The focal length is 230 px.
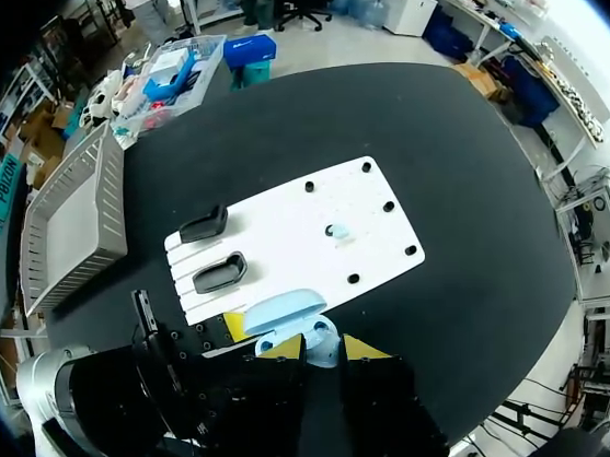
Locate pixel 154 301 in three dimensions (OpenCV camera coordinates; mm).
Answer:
(-201, 90, 248)

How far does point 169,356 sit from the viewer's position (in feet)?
0.382

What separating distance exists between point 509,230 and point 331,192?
0.320 meters

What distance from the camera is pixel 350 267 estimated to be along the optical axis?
0.256 meters

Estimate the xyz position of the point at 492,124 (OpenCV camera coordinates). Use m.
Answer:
(0.418, -0.257, 0.360)

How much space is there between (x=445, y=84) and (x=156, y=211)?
625mm

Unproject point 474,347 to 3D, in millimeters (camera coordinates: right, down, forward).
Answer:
(240, 166, 230)

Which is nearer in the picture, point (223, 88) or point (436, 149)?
point (436, 149)

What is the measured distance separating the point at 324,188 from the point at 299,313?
20.3 centimetres

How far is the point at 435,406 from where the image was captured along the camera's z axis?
20.7 cm

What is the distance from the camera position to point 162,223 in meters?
0.280

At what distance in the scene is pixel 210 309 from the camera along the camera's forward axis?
0.791 ft

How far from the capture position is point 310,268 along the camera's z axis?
10.08 inches

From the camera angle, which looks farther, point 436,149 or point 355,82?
point 355,82

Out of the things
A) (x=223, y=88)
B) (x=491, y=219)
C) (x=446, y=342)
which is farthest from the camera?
(x=223, y=88)

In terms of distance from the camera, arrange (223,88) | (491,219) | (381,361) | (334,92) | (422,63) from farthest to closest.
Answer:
(223,88) > (422,63) > (334,92) > (491,219) > (381,361)

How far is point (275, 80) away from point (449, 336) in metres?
0.501

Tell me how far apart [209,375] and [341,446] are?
0.633ft

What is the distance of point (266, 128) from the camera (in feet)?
1.063

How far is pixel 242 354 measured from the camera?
9.11 inches

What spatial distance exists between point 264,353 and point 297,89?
40.0cm

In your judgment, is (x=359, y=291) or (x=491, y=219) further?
(x=491, y=219)

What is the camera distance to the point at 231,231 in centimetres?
26.8
